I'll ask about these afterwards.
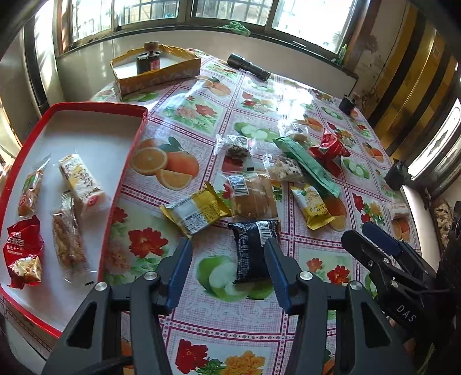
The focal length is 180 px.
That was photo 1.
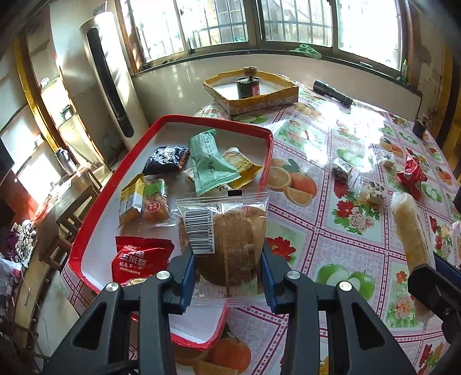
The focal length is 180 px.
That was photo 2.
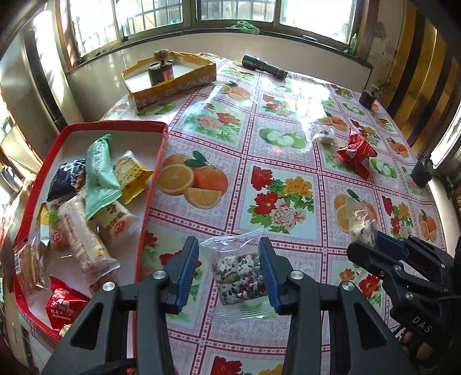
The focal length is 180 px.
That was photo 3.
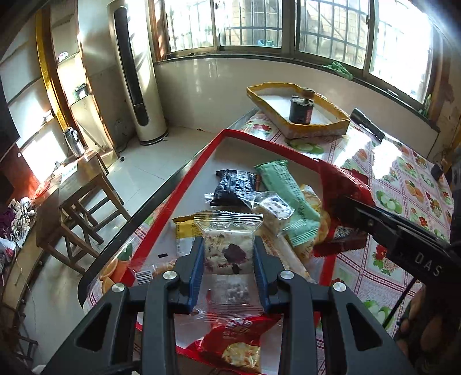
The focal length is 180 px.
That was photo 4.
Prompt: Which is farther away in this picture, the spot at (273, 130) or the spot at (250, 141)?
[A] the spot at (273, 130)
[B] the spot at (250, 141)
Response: [A] the spot at (273, 130)

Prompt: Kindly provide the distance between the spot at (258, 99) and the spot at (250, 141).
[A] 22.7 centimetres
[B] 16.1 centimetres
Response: [A] 22.7 centimetres

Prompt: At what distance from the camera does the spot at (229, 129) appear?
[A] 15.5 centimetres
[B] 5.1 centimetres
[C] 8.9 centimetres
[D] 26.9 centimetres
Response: [D] 26.9 centimetres

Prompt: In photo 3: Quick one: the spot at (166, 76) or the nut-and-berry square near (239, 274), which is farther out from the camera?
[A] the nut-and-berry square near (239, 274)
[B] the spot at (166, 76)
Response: [B] the spot at (166, 76)

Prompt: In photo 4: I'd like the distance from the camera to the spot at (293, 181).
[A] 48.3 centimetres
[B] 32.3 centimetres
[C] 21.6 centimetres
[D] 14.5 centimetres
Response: [C] 21.6 centimetres

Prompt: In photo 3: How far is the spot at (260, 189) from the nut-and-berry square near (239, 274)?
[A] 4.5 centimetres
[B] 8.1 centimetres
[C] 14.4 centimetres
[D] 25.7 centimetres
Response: [C] 14.4 centimetres

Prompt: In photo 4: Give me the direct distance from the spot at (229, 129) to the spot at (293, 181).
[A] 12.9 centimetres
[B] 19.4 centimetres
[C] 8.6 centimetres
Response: [A] 12.9 centimetres

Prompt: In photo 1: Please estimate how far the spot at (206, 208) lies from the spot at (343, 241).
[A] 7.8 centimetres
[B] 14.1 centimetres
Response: [B] 14.1 centimetres

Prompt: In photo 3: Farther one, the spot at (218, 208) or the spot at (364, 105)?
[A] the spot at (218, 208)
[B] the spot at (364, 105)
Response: [B] the spot at (364, 105)

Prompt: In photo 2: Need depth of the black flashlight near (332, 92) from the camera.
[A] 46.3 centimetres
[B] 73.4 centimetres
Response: [A] 46.3 centimetres

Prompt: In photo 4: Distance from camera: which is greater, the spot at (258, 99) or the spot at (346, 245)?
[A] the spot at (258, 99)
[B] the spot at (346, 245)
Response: [A] the spot at (258, 99)

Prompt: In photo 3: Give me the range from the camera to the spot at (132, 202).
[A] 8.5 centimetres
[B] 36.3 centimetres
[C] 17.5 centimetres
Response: [C] 17.5 centimetres

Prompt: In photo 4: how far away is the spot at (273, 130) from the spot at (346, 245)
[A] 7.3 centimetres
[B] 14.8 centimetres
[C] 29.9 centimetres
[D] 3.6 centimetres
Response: [C] 29.9 centimetres

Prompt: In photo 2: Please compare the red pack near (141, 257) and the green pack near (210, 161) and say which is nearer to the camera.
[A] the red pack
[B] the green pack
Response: [A] the red pack

